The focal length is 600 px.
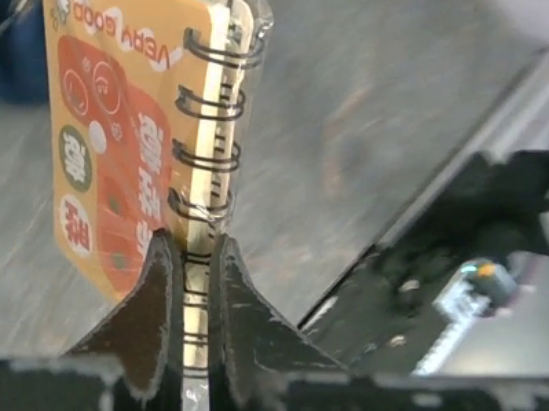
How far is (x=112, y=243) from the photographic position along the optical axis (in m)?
0.172

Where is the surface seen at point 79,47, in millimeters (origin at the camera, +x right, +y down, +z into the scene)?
(-53, -43, 153)

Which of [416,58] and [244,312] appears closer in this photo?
[244,312]

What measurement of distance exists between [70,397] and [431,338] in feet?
2.018

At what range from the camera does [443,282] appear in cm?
62.8

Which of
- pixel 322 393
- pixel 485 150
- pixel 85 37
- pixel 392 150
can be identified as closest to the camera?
pixel 322 393

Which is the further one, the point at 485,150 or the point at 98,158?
the point at 485,150

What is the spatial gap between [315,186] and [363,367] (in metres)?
0.175

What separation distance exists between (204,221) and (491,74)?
2.149 feet

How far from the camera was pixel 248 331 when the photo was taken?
0.283 feet

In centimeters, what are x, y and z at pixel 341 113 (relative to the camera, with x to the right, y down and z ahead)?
(6.7, -9.4, 61.1)

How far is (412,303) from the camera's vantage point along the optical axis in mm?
604

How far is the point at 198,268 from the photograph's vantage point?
0.114m

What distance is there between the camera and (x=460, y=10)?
0.707m

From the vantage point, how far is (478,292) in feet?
2.133

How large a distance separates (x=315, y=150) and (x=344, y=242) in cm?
9.4

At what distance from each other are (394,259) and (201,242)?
0.491m

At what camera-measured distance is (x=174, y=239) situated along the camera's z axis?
5.34 inches

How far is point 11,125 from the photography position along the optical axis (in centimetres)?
46.4

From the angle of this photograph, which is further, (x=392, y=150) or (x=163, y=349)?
(x=392, y=150)

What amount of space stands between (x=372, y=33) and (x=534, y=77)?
23.2 cm

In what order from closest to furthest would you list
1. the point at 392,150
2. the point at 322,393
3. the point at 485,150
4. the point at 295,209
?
the point at 322,393
the point at 295,209
the point at 392,150
the point at 485,150

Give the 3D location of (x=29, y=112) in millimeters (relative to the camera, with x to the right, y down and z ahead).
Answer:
(-204, -78, 472)
